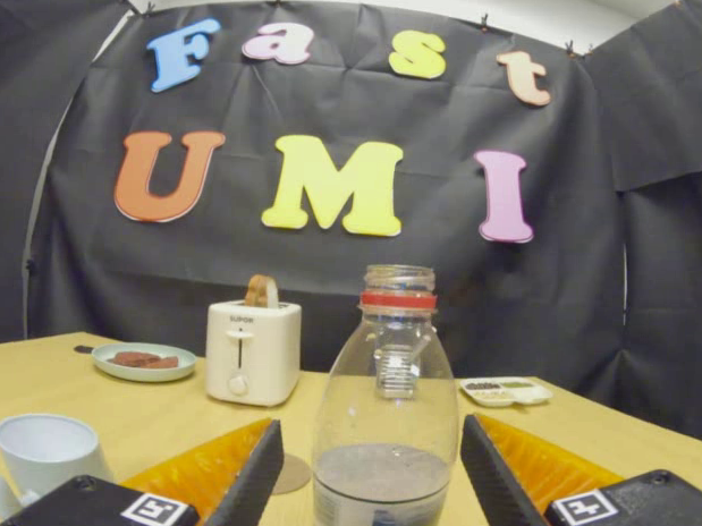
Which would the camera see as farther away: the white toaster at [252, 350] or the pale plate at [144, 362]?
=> pale plate
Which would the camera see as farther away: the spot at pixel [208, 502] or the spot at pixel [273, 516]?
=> spot at pixel [273, 516]
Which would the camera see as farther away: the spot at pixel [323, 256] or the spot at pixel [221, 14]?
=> spot at pixel [221, 14]
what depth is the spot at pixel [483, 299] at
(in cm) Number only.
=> 89.5
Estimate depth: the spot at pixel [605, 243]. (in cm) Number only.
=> 94.2
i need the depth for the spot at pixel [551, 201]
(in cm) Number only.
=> 96.8
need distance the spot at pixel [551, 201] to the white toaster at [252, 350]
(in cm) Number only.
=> 94.0
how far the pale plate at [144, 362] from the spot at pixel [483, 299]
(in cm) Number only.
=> 78.1
